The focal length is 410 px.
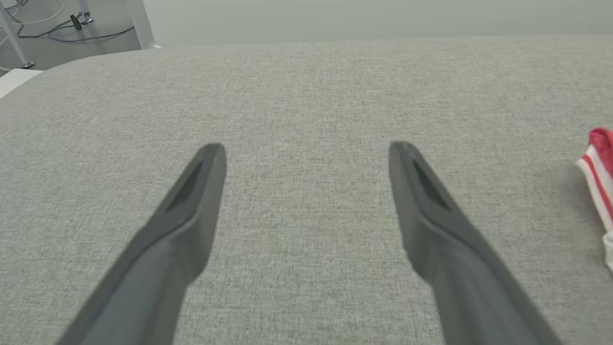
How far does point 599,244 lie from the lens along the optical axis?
0.206 metres

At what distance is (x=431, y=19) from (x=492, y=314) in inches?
24.62

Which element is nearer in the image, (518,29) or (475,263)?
(475,263)

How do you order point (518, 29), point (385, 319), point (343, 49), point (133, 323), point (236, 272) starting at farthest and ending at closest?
point (518, 29)
point (343, 49)
point (236, 272)
point (385, 319)
point (133, 323)

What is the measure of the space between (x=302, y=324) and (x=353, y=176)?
3.65 inches

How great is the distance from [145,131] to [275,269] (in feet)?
0.523

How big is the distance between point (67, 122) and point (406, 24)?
1.636ft

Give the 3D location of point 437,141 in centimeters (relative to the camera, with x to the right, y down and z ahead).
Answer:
(8.4, -2.1, 26.5)

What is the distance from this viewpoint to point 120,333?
2.42 inches

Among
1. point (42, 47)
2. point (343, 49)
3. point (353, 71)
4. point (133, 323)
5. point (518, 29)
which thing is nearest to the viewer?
point (133, 323)

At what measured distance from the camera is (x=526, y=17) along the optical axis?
0.594 meters

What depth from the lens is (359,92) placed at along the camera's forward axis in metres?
0.314

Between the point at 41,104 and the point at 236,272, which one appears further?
the point at 41,104

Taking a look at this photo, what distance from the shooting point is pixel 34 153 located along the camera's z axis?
0.974ft

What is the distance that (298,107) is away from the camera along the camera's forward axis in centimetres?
30.5

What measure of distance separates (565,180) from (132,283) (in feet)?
0.800

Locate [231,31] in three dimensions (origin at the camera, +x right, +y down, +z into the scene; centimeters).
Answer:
(-12.5, -23.7, 65.9)

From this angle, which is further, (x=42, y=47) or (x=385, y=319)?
(x=42, y=47)

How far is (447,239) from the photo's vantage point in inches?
3.10

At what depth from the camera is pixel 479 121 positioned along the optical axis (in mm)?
279

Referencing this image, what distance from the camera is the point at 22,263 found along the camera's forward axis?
22.4 centimetres

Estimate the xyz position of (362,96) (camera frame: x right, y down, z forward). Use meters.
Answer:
(0.043, -0.059, 0.310)

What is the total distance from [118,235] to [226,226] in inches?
2.44
